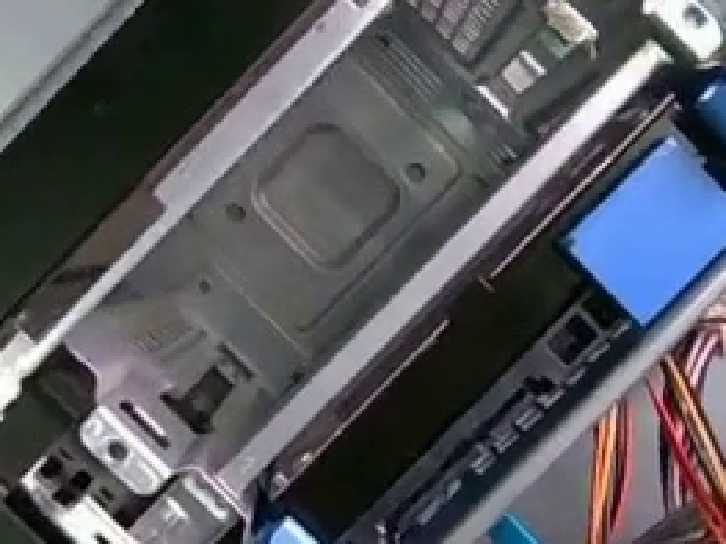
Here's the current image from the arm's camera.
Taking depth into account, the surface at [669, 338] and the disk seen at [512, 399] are 1.2 inches apart.
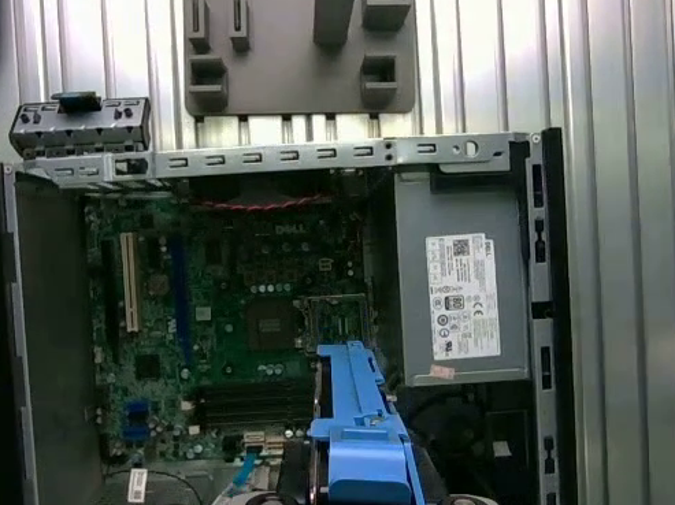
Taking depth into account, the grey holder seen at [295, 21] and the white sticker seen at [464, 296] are 11.8 inches apart.
